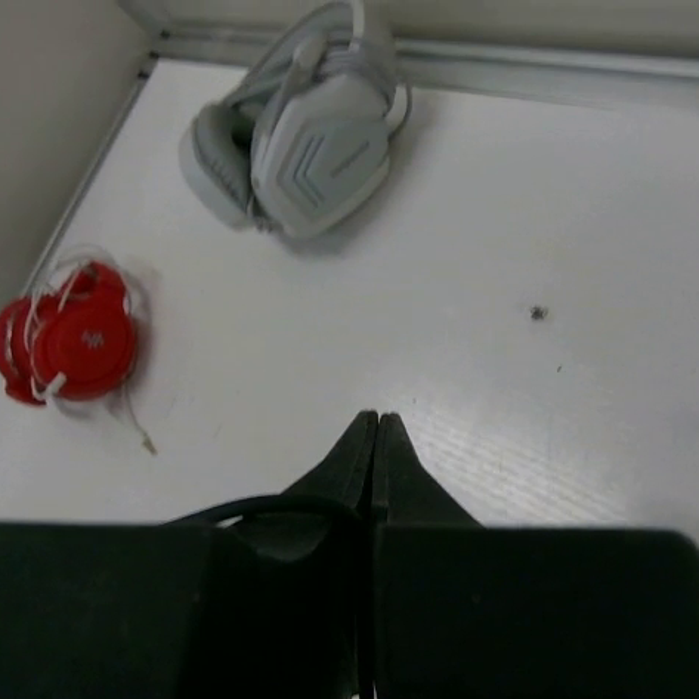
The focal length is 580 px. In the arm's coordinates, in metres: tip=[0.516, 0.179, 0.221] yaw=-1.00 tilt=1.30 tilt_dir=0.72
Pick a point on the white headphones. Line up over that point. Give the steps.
White headphones: at (285, 155)
Going straight down, the gripper lands at: (567, 511)
Offset right in the image ≈ -0.142 m
Offset up in the image ≈ 0.228 m
Image right, in the arm's axes = (cos(yaw), sin(yaw)) = (cos(-1.00), sin(-1.00)) = (0.540, -0.841)
Image up, in the arm's axes = (-sin(yaw), cos(yaw)) = (0.841, 0.540)
Move = offset right * image right + offset up * image up = -0.142 * (0.540, -0.841) + 0.228 * (0.841, 0.540) = (0.115, 0.243) m
Goal = tip + move = (0.516, 0.179) + (0.115, 0.243) = (0.631, 0.422) m
Distance to move = sqrt(0.115^2 + 0.243^2) = 0.269 m
Lined up to begin with (within 0.02 m)? 0.269 >= 0.02, so no
